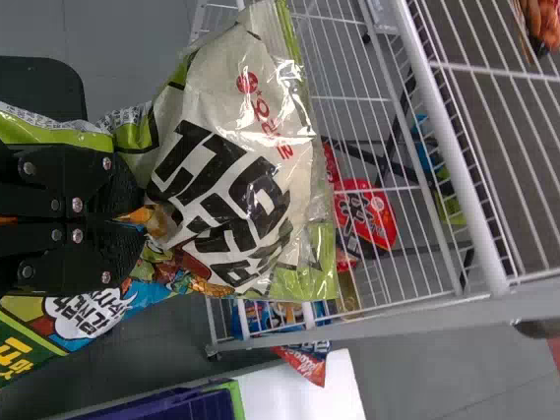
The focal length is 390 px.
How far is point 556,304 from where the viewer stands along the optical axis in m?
0.201

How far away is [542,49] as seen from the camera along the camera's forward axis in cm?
35.4

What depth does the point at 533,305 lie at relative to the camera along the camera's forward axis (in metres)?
0.212

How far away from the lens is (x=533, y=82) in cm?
34.5

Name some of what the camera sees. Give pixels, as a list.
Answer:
- bag (235, 171)

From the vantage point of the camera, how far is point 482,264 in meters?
0.247
